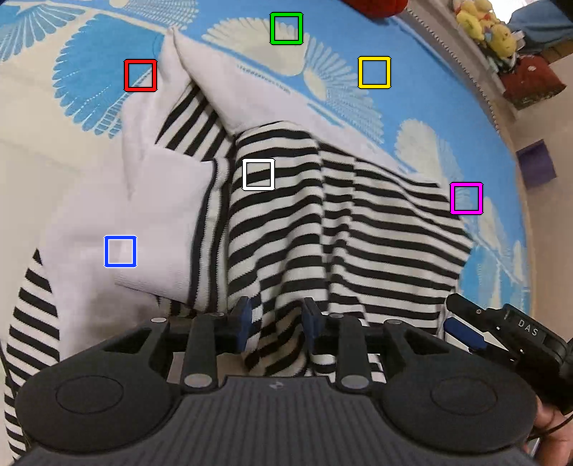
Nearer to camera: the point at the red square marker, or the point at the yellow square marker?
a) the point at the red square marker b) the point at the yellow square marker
a
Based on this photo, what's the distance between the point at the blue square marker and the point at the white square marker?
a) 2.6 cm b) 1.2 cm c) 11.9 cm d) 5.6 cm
c
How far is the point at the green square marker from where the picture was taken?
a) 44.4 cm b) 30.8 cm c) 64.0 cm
b
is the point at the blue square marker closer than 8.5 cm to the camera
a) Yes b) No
b
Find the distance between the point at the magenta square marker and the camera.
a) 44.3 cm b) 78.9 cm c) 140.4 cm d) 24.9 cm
a
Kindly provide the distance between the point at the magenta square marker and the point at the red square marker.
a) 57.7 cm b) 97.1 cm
a
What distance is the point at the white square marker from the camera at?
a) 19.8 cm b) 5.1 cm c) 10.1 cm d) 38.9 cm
a
